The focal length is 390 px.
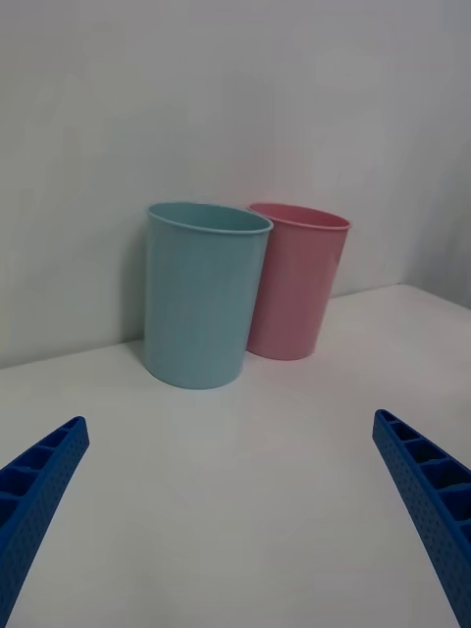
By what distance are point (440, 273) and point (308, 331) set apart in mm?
723

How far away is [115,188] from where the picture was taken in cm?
50.5

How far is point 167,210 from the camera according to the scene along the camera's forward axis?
543 millimetres

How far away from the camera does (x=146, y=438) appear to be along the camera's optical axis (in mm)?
424

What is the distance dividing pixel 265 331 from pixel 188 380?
157 millimetres

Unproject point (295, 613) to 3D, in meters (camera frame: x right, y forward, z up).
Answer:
(0.045, 0.281, -0.219)

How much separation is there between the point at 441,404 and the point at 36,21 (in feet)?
2.249

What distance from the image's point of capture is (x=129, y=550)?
1.005 ft

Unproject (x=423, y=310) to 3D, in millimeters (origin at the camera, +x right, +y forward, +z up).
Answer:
(443, 899, 13)

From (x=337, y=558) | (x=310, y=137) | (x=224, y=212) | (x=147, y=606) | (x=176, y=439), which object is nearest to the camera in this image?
(x=147, y=606)

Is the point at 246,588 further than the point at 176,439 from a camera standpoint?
No

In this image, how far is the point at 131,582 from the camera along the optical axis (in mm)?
286

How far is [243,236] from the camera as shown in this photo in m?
0.442

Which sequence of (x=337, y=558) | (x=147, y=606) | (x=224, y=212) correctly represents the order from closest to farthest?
1. (x=147, y=606)
2. (x=337, y=558)
3. (x=224, y=212)

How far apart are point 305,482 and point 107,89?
0.500 meters

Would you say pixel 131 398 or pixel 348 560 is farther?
pixel 131 398

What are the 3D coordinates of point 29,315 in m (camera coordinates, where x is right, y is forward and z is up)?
(-0.268, 0.504, 0.001)

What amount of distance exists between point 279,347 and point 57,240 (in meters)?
0.353

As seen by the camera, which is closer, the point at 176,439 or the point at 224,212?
the point at 176,439

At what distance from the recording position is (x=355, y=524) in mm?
361

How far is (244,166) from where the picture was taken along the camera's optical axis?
61.3 cm

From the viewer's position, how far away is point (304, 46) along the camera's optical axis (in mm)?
588

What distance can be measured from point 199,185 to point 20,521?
0.542 metres
